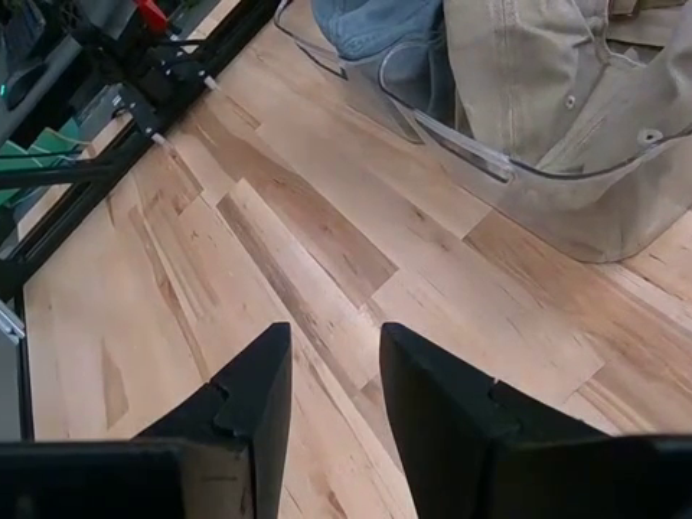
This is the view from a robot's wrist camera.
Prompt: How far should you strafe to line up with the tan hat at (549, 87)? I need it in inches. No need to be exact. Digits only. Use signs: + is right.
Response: +6

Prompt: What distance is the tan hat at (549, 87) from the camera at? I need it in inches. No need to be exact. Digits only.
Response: 11

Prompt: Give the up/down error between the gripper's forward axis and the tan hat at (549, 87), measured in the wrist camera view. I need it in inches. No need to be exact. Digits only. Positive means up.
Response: +2

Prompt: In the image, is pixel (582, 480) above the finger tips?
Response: no

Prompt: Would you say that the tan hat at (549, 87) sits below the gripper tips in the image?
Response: no

